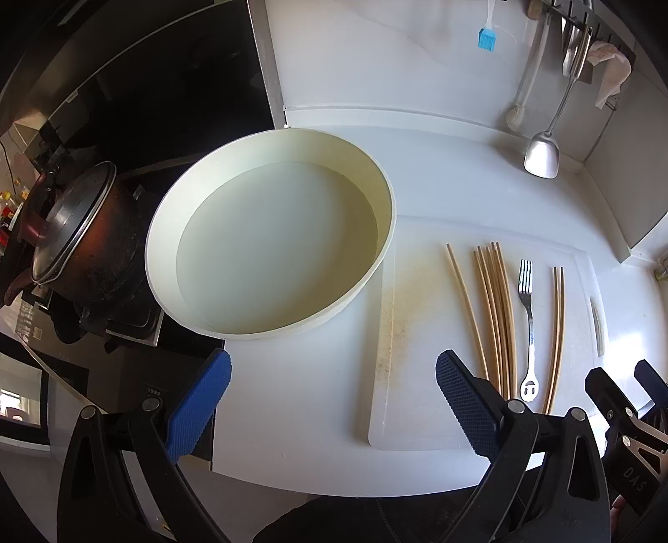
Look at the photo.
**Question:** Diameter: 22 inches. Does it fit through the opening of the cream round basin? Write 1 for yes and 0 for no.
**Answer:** 0

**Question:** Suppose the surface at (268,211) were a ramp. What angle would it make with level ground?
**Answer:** 2 deg

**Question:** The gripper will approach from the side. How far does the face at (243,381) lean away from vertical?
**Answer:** 90 deg

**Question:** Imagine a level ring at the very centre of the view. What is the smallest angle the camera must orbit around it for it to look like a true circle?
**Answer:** 28 deg

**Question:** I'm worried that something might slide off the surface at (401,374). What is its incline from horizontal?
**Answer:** 1 deg

